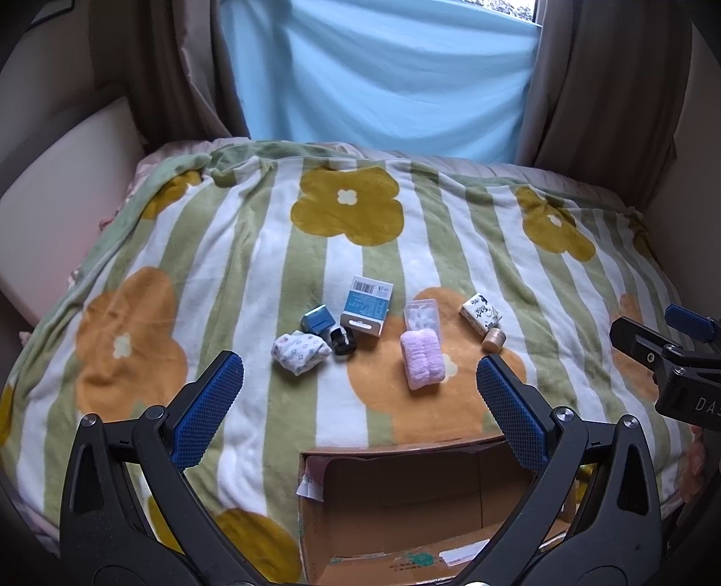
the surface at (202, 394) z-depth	8 cm.
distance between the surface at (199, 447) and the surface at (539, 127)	85 cm.
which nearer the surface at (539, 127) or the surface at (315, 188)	The surface at (315, 188).
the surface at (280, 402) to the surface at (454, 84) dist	74 cm.
